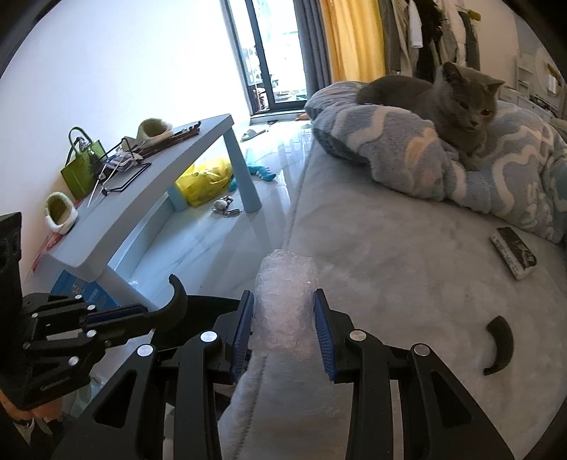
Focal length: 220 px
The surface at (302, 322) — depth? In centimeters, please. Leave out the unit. 10.8
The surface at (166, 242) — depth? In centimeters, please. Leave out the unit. 96.0
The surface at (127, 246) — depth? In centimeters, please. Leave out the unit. 83.9
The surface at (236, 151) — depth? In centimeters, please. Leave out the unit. 80.0
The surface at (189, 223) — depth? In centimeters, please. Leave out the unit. 103.1
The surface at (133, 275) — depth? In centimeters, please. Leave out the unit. 85.2
